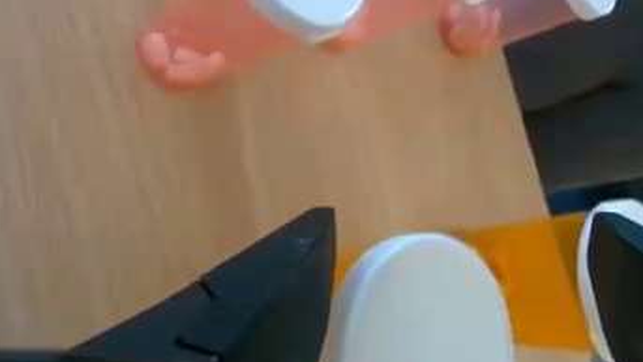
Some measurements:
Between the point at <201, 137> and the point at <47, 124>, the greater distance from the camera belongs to the point at <201, 137>.
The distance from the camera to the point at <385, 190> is 0.240 meters.
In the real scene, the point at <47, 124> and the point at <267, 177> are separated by 0.067 meters, point to point.
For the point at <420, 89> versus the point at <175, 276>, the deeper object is the point at <420, 89>.
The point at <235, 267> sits 0.083 meters from the camera.
